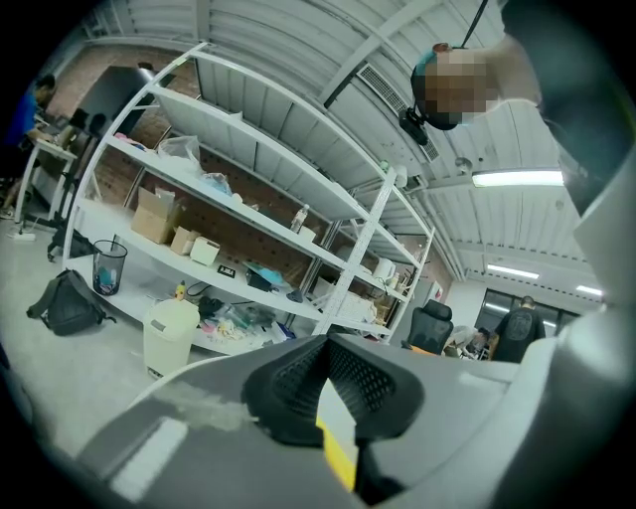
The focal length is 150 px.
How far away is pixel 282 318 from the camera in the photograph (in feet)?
4.76

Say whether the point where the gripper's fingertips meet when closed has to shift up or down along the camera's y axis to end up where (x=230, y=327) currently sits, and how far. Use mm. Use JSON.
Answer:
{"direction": "down", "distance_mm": 424}

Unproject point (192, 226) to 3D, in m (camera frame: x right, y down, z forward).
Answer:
(-1.148, -0.275, 1.067)

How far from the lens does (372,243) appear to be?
166.7cm

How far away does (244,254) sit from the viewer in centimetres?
131.5

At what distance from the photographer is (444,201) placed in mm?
2074

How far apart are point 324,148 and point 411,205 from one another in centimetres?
173.8

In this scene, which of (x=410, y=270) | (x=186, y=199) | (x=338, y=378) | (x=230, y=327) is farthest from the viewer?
(x=410, y=270)

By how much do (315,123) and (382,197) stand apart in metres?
0.78

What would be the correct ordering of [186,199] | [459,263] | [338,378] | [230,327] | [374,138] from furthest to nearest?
1. [459,263]
2. [374,138]
3. [186,199]
4. [230,327]
5. [338,378]

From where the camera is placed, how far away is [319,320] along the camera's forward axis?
3.429 feet

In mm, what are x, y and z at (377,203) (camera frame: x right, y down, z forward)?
(438, -437, 1135)

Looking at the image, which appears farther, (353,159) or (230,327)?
(353,159)

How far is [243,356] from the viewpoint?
0.226ft

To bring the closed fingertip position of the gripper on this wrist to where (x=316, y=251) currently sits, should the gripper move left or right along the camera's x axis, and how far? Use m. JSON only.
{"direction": "left", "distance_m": 0.048}

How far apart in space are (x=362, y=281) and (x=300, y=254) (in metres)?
0.92

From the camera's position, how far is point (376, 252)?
1.93m

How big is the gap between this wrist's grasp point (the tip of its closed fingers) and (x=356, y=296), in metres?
1.15

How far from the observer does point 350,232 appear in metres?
1.69

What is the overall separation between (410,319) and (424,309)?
71.0 centimetres

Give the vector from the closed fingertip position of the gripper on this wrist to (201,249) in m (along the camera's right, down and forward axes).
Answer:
(-0.697, -0.101, 0.608)

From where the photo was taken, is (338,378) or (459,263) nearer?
(338,378)

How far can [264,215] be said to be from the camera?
0.80 metres

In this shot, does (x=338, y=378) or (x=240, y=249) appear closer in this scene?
(x=338, y=378)

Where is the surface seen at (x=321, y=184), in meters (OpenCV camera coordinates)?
(-0.008, -0.466, 0.902)

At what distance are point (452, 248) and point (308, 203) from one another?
3.07 meters

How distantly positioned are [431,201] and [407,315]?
2006 millimetres
